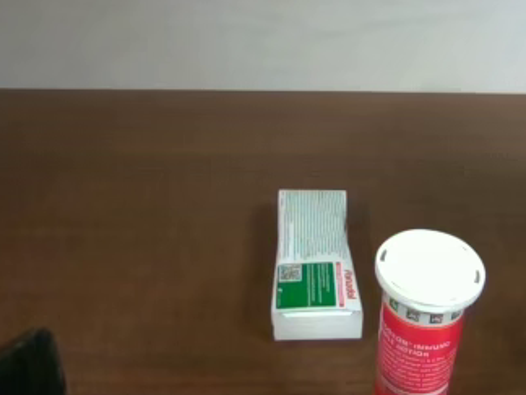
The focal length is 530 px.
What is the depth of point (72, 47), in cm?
59.9
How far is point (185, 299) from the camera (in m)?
0.336
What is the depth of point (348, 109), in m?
0.582
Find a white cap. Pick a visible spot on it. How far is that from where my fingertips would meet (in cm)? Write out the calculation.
Where the fingertips would meet: pixel (315, 353), depth ≈ 9.5 cm
White cap: pixel (429, 265), depth ≈ 16.3 cm
Forward = object depth - fingertip depth = 16.3 - 9.5 = 6.8 cm
Right of the fingertips ≈ 3.5 cm
Down from the fingertips ≈ -0.3 cm
Straight-line distance = √(forward² + right² + down²) = √(6.8² + 3.5² + (-0.3)²) = 7.7 cm
